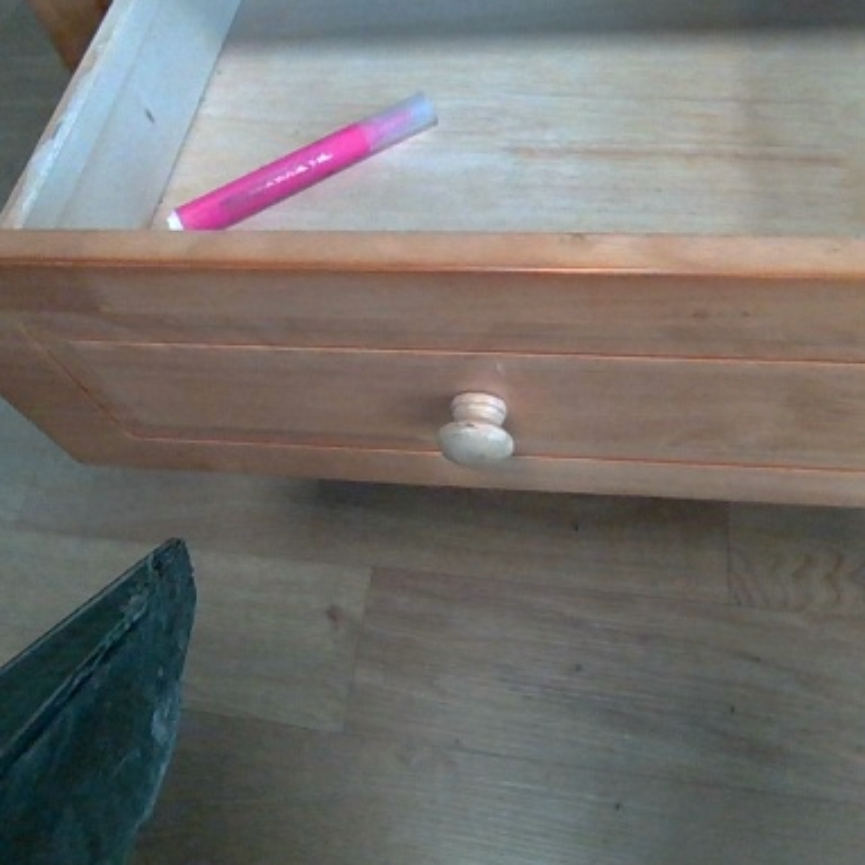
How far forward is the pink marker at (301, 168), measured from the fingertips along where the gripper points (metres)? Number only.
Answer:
0.310
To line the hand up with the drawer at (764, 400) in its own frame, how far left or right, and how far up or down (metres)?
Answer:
0.082 right / 0.080 down
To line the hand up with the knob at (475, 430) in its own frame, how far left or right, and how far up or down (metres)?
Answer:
0.007 left / 0.090 down
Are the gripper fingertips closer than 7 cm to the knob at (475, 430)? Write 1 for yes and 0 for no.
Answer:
0
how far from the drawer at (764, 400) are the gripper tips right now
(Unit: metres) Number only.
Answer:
0.195
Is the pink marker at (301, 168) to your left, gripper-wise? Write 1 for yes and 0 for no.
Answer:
1
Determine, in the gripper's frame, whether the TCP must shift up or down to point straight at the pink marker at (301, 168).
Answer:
down
